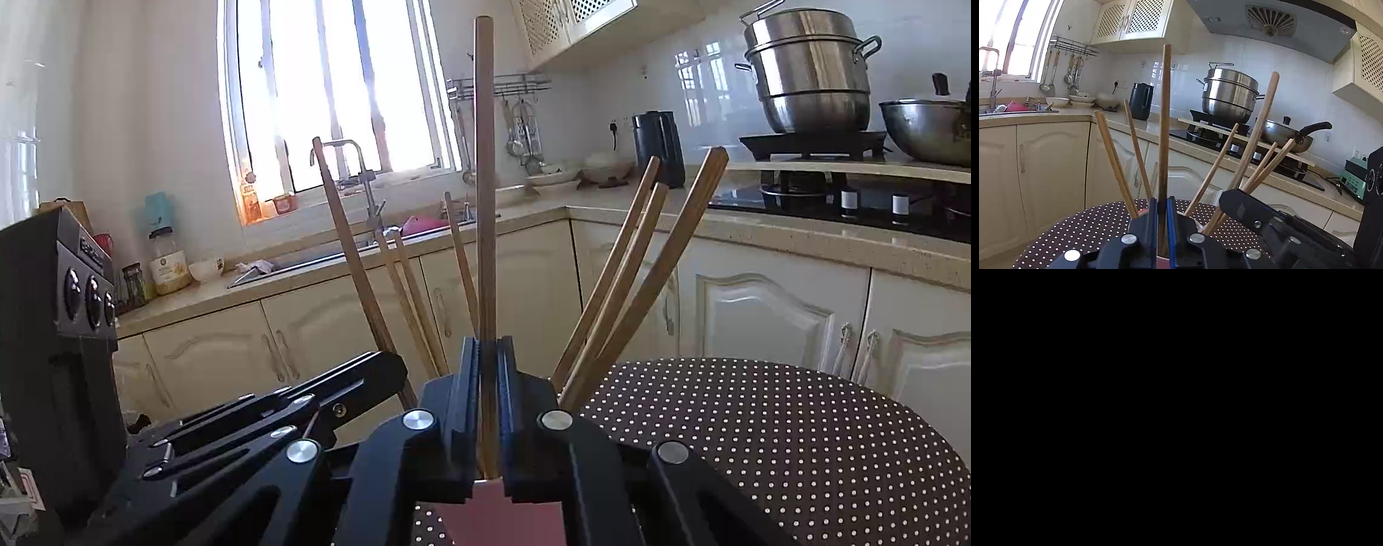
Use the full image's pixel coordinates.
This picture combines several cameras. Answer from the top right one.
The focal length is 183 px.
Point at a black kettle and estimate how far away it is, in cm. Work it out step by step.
Pixel: (1141, 101)
Edge pixels: (1129, 99), (1151, 103)
Apparent span = sqrt((1151 - 1129)^2 + (103 - 99)^2) = 22 px
Actual span ≈ 13.9 cm
Distance from the camera = focal length * actual span / apparent span = 183 * 13.9 / 22 = 115.6 cm
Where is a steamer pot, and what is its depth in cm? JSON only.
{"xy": [1229, 95], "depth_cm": 76.6}
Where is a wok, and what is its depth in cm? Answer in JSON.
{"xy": [1285, 134], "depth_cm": 61.8}
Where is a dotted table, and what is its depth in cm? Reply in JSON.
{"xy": [1064, 243], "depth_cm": 23.4}
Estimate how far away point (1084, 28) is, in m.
1.166
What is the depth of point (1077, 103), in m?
1.255
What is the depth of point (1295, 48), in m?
0.773
